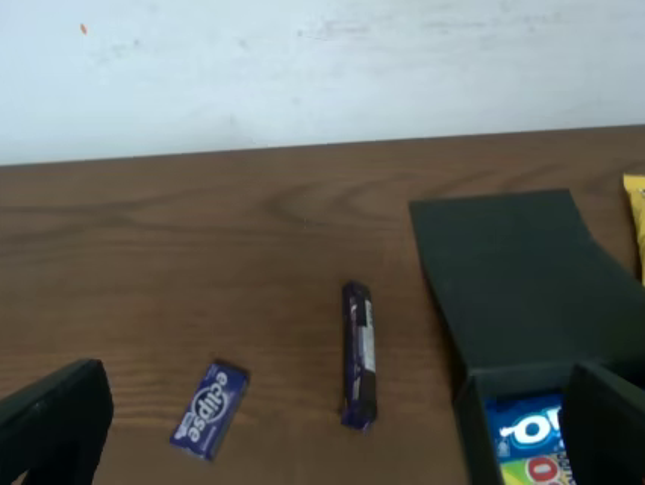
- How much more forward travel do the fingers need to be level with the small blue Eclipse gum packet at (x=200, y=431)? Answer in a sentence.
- The gripper's remaining advance to be level with the small blue Eclipse gum packet at (x=200, y=431) is 22.5 cm.
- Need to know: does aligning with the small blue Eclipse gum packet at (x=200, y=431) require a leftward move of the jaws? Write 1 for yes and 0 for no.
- 1
